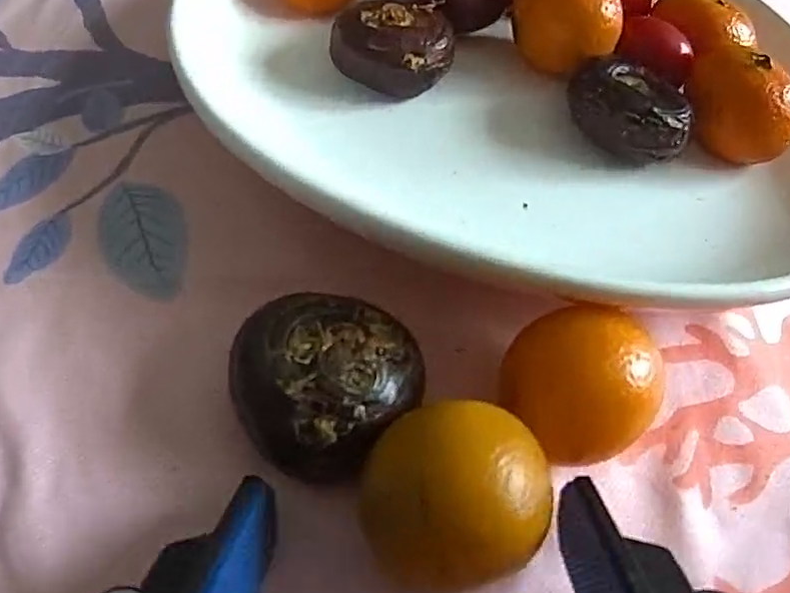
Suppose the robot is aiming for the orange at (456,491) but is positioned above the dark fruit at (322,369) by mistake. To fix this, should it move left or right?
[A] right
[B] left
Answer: [A]
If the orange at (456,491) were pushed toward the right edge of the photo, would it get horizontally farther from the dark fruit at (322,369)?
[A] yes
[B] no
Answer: [A]
